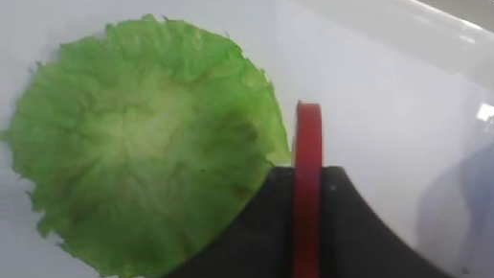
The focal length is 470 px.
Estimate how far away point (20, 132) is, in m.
0.204
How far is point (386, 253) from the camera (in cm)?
7.6
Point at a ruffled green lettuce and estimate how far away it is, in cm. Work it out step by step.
Location: (147, 134)
Edges: (43, 235), (235, 43)
Size in pixels = sqrt((235 - 43)^2 + (235 - 43)^2) = 272 px
Actual size: about 12.7 cm
Depth = focal length * actual size / size in pixels = 470 * 12.7 / 272 = 21.9 cm
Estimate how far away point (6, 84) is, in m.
0.223
